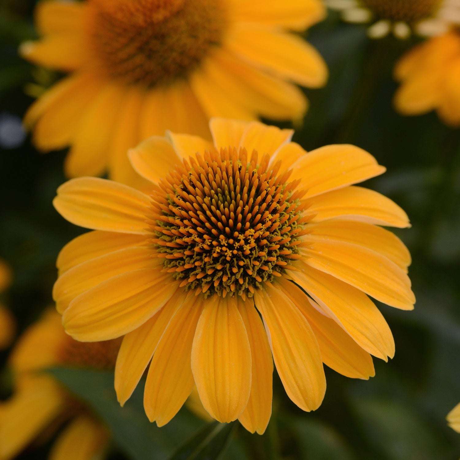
length of the yellow petal at (259, 371): 2.8 cm
width across the yellow coneflower at (235, 270): 7.9 cm
true width of the spiky floret at (227, 222): 3.5 cm
distance camera to the yellow petal at (259, 371): 16.9 cm
